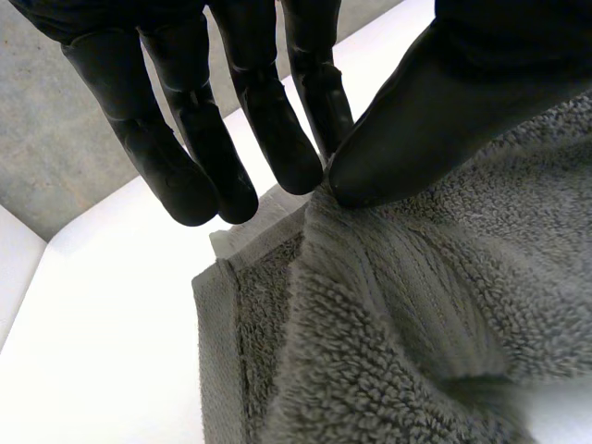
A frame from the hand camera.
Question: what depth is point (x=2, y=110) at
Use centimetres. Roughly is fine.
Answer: 52 centimetres

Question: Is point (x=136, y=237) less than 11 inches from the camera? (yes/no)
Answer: no

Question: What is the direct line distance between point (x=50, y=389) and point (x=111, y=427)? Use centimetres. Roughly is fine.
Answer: 10 centimetres

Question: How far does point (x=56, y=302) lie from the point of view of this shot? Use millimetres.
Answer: 405 millimetres

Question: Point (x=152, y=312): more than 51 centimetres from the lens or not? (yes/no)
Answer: no

